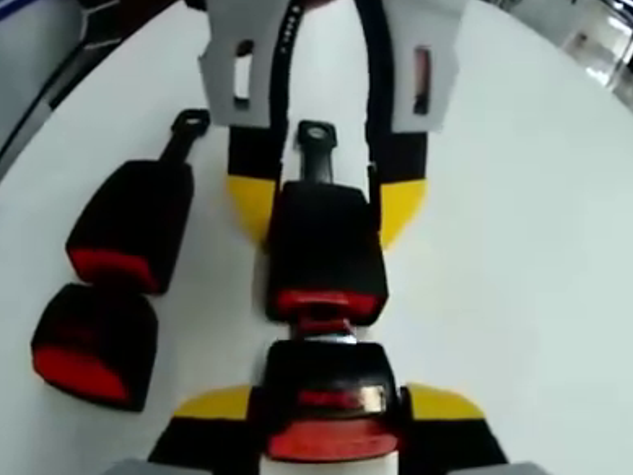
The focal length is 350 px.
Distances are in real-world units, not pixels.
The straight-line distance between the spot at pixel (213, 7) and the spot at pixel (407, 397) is 0.143 meters.
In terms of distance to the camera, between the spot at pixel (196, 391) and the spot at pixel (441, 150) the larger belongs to the spot at pixel (441, 150).
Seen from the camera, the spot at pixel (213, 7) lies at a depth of 0.092 meters.
